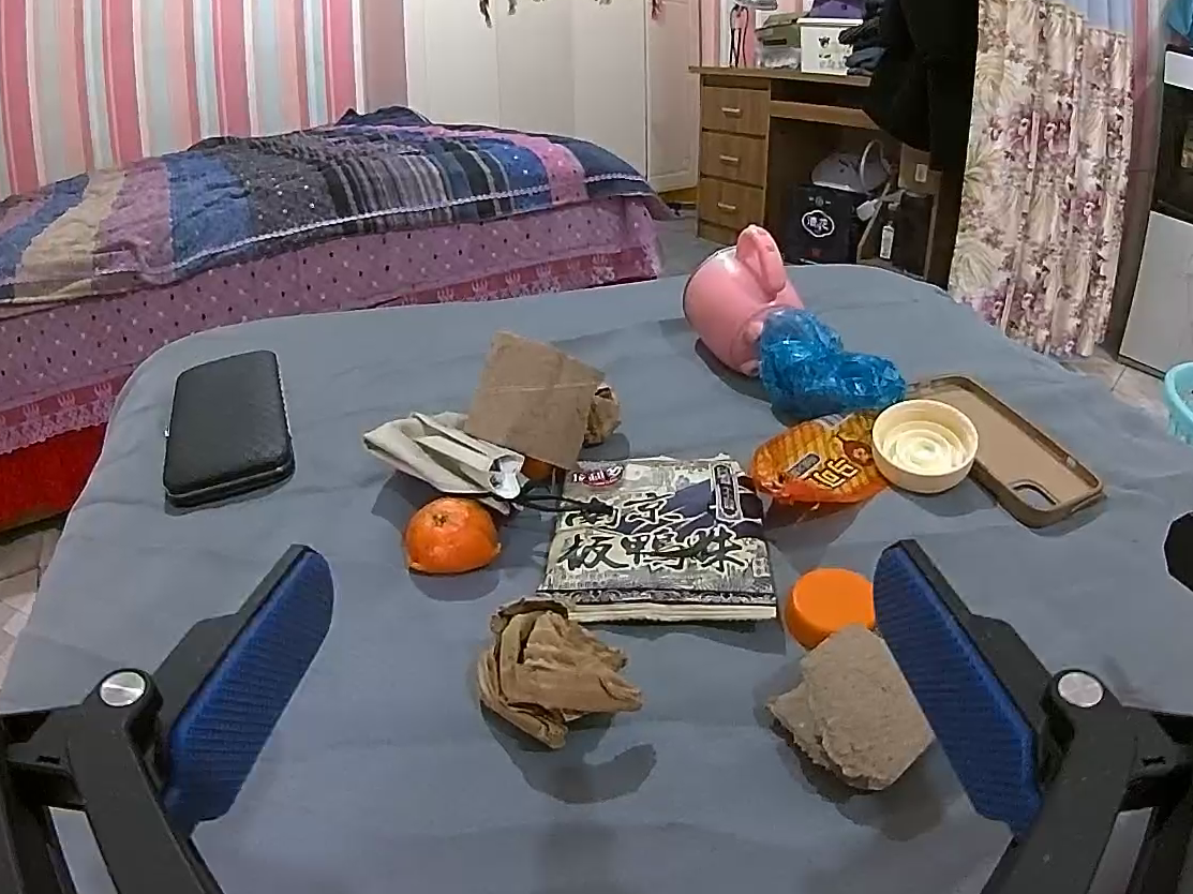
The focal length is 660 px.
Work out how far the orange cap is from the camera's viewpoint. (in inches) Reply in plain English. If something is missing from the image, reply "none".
The estimated depth of the orange cap from the camera is 9.6 inches.
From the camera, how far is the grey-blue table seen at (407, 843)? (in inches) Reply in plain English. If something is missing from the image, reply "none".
From the viewpoint of this photo, the grey-blue table seen at (407, 843) is 6.4 inches away.
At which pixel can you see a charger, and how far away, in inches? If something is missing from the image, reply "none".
none
